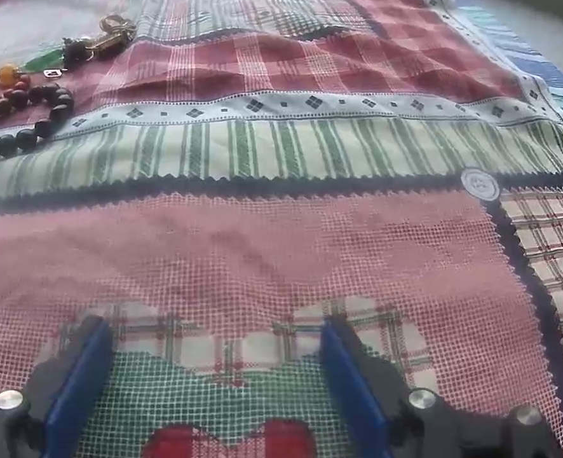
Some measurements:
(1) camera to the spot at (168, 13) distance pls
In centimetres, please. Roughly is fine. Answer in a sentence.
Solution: The spot at (168, 13) appears at a camera distance of 30 cm.
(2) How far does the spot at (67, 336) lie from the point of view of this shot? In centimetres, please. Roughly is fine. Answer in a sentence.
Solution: The range from the camera to the spot at (67, 336) is 11 cm.
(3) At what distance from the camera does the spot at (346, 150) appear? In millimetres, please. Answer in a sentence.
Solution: The camera sees the spot at (346, 150) at a depth of 187 mm.
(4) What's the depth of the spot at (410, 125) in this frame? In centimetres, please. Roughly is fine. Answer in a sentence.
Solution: The z-distance from the camera to the spot at (410, 125) is 21 cm.
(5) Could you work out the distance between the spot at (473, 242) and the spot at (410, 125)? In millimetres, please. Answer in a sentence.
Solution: The distance from the spot at (473, 242) to the spot at (410, 125) is 81 mm.
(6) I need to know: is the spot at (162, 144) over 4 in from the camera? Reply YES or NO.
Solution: YES
